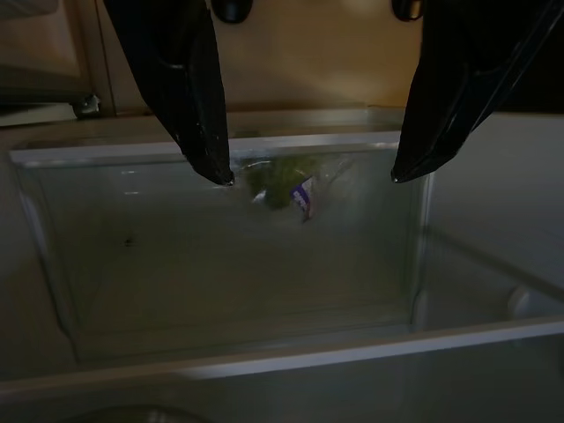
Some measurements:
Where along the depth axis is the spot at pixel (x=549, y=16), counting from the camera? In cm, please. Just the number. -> 6.1
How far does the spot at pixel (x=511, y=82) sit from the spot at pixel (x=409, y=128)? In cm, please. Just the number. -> 3.0
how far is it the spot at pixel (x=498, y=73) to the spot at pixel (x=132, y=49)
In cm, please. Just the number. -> 6.8
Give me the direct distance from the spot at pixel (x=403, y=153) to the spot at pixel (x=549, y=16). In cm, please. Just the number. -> 4.6
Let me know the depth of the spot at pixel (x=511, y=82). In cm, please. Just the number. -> 6.9
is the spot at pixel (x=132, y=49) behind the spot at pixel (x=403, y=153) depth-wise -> no
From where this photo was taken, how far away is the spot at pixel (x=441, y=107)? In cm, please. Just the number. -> 7.8
